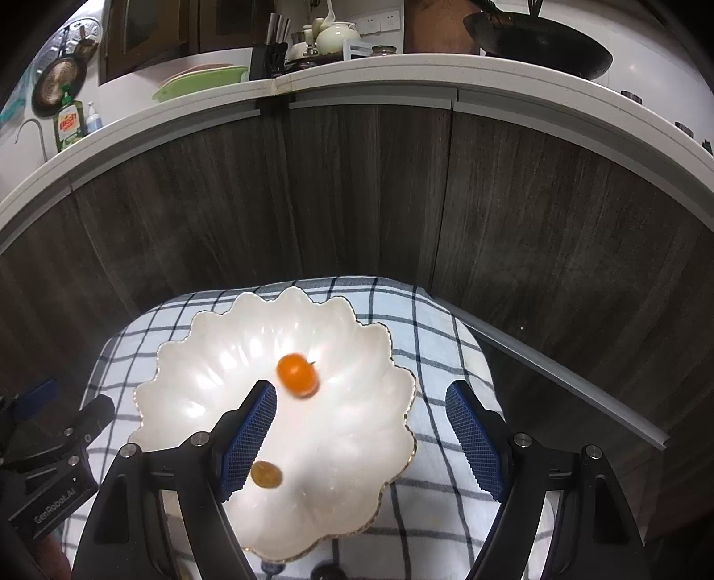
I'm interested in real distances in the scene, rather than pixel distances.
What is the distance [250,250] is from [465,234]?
465mm

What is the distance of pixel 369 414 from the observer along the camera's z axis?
0.26 meters

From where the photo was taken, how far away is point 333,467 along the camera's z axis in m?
0.23

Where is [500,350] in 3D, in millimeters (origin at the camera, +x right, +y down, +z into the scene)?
(236, 72, 420)

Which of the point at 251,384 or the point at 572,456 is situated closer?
the point at 572,456

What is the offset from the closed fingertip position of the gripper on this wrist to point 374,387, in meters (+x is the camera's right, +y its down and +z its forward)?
(0.012, 0.042, 0.136)

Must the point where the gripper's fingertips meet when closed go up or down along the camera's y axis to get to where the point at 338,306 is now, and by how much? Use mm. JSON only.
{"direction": "up", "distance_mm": 38}

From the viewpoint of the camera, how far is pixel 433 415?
263 millimetres

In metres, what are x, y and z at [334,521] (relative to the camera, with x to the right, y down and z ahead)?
(-0.020, 0.163, 0.162)

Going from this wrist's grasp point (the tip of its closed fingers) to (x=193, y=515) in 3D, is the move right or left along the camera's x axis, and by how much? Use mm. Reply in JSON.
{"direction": "left", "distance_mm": 41}

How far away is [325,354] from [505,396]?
37.5cm

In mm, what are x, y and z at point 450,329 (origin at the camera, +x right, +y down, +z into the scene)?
(118, 29, 351)

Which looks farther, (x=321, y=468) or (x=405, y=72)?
(x=405, y=72)

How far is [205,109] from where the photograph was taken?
33.2cm

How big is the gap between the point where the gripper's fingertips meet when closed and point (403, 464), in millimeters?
94

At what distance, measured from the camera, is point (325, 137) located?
0.43 meters

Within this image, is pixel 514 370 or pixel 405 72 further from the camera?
pixel 514 370

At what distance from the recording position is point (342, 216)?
517 millimetres

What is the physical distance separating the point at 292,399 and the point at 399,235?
0.31 m

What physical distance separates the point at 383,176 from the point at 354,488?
1.366ft

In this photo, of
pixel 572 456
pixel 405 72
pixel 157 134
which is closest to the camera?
pixel 572 456

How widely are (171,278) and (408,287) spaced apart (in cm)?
45.9

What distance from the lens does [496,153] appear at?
265 millimetres

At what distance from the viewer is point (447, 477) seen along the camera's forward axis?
0.691 ft

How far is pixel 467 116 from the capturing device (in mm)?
259

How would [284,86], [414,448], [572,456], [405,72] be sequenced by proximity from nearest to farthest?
[572,456]
[414,448]
[405,72]
[284,86]

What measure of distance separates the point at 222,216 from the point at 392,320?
0.41 metres
